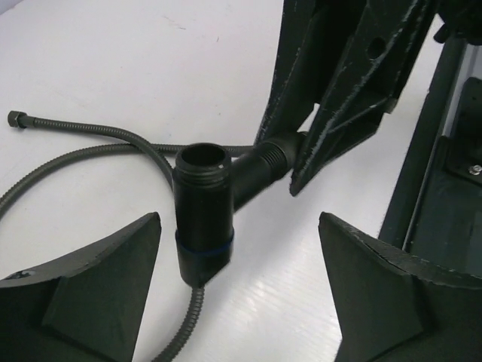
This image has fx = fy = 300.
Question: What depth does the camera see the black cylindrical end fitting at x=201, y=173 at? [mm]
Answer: About 97 millimetres

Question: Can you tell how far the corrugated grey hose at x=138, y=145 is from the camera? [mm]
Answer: About 379 millimetres

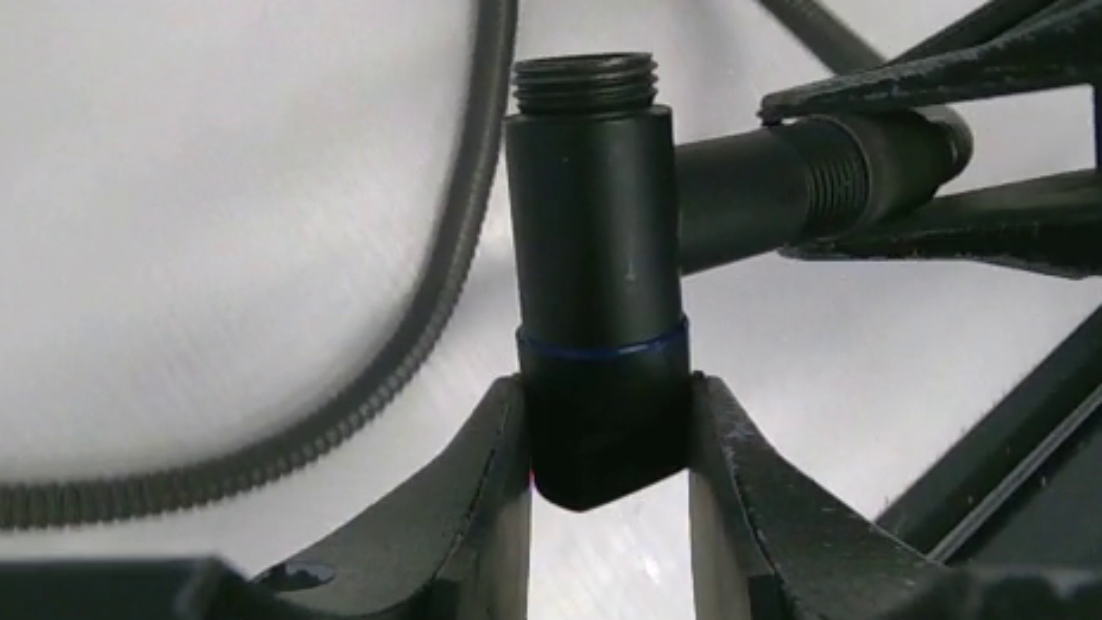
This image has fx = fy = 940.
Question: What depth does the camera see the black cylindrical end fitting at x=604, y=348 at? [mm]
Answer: About 125 millimetres

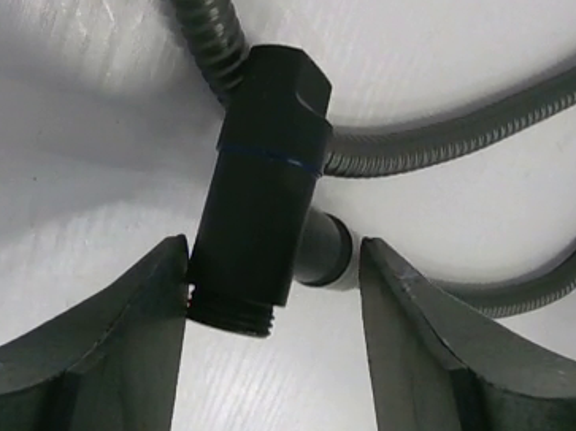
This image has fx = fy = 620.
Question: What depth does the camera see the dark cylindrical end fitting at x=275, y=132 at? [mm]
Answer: About 139 millimetres

